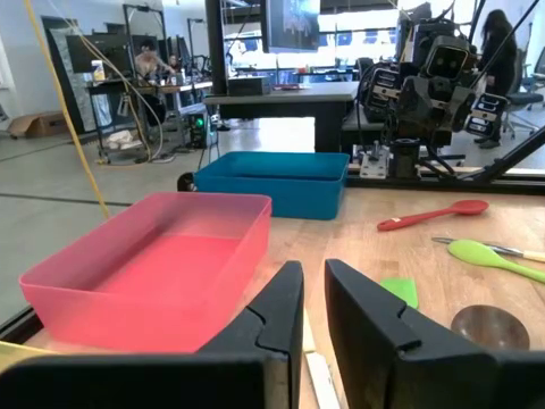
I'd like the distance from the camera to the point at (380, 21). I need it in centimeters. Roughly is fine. The point at (380, 21) sits about 405 centimeters away.
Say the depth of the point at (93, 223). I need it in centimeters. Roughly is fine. 272 centimeters, roughly.
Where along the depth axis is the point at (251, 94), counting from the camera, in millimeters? 1129 millimeters from the camera.
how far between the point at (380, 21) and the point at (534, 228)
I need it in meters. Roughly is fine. It comes to 4.17 meters.
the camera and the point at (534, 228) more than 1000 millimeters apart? no
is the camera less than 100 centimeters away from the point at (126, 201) no
